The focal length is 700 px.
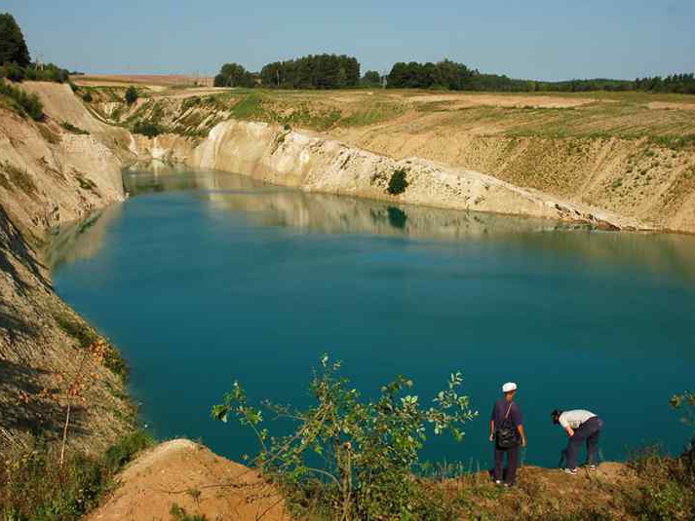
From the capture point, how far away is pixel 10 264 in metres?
24.7

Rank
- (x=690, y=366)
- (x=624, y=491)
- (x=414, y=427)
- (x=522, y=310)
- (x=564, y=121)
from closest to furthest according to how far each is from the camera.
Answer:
(x=414, y=427) < (x=624, y=491) < (x=690, y=366) < (x=522, y=310) < (x=564, y=121)

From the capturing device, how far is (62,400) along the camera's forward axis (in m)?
17.0

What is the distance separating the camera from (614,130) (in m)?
60.3

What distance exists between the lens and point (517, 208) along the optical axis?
55364mm

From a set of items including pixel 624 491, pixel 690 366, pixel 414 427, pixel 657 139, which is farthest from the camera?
pixel 657 139

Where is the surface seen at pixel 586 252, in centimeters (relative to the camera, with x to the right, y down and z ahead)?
(1441, -47, 4178)

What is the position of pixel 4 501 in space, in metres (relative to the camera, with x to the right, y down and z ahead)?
(-4.78, 3.35, 9.79)

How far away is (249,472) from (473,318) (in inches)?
720

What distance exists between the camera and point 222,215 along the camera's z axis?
5484 centimetres

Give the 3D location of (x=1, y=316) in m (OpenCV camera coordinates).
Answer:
(-9.40, 1.54, 19.11)

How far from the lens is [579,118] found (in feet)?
224

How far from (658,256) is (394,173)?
94.4ft

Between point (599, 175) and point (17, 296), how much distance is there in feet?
152

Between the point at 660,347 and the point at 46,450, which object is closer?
the point at 46,450

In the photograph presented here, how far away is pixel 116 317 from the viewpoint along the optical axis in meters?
27.9

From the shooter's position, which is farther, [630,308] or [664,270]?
[664,270]

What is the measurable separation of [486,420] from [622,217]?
3599 cm

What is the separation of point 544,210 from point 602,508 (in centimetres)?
4479

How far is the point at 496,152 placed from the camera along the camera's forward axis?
6501cm

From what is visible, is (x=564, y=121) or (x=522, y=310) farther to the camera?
(x=564, y=121)

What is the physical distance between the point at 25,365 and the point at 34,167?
112ft

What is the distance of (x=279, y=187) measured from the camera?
75.4 metres
